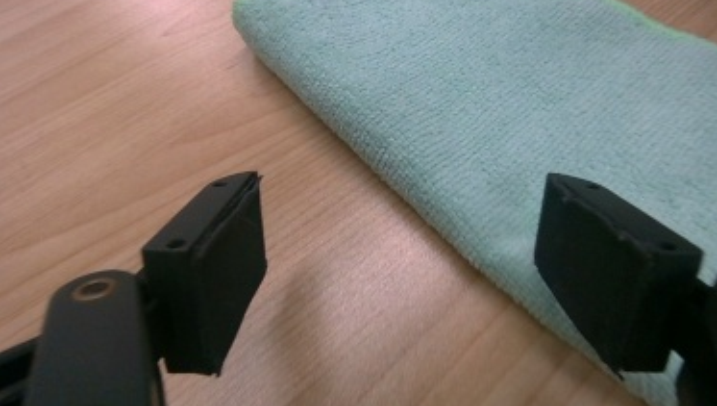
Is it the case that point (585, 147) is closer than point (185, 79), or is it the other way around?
point (585, 147)

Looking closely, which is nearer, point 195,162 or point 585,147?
point 585,147

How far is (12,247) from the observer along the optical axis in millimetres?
138

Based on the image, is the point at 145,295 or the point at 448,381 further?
the point at 448,381

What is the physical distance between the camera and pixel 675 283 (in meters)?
0.065

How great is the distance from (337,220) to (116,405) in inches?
3.44

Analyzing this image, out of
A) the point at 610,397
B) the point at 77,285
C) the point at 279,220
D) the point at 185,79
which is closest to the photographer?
the point at 77,285

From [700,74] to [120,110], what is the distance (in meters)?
0.209

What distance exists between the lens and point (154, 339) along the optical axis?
70mm

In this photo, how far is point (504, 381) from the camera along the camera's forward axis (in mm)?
107

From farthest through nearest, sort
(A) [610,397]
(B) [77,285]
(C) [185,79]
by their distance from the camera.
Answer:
1. (C) [185,79]
2. (A) [610,397]
3. (B) [77,285]

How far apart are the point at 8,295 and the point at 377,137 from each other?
0.123 meters

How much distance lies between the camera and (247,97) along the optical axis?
0.160 m

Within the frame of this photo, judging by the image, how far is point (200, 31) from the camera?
0.179 meters

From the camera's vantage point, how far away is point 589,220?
7.8 centimetres

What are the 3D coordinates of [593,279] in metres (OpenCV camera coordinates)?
(0.045, 0.015, 0.077)

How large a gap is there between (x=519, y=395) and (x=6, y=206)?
17.3cm

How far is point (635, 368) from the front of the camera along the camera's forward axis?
7.1cm

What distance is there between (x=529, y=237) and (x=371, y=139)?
0.059 metres

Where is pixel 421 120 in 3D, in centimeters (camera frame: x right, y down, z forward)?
(2.1, -2.7, 13.7)

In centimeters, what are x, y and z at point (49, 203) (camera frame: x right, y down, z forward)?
(-10.5, 0.0, 14.5)

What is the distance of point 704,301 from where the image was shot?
0.064 meters

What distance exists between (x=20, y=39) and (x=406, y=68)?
0.168 metres
